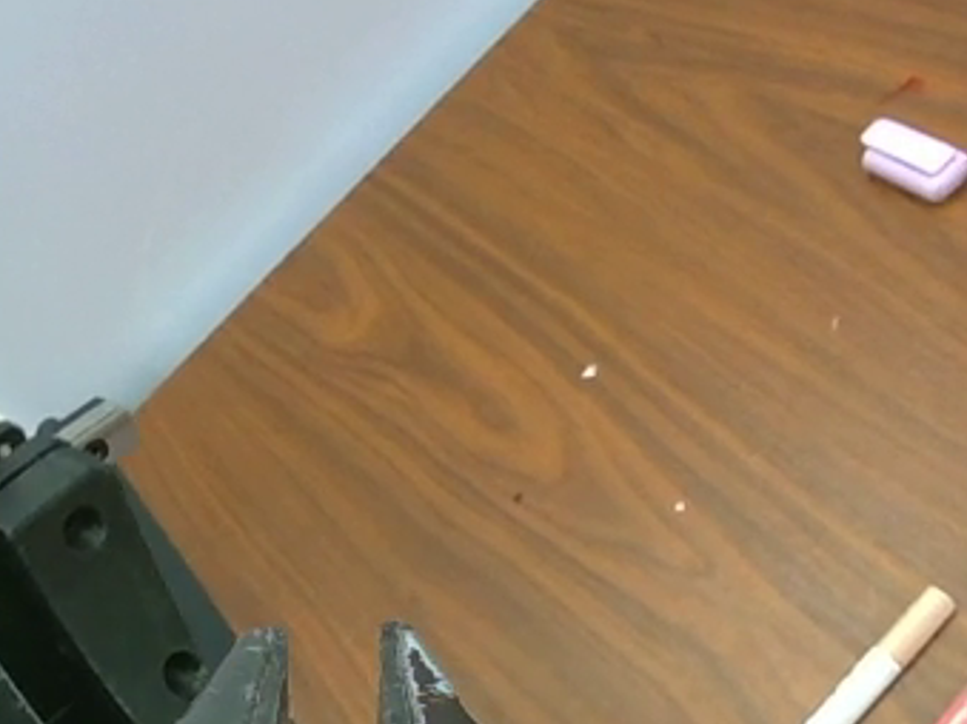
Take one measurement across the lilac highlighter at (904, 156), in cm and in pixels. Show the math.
True size: about 4.7 cm
Edges: (862, 137), (962, 184)
Apparent size = sqrt((962 - 862)^2 + (184 - 137)^2) = 110 px
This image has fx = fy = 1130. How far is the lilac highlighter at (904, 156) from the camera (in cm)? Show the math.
Depth = focal length * true size / apparent size = 1130 * 4.7 / 110 = 48.3 cm
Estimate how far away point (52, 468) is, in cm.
18.7
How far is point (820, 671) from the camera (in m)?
0.423
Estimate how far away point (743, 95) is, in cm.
55.5
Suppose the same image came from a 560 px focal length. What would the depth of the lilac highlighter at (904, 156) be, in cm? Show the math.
Depth = focal length * true size / apparent size = 560 * 4.7 / 110 = 23.9 cm
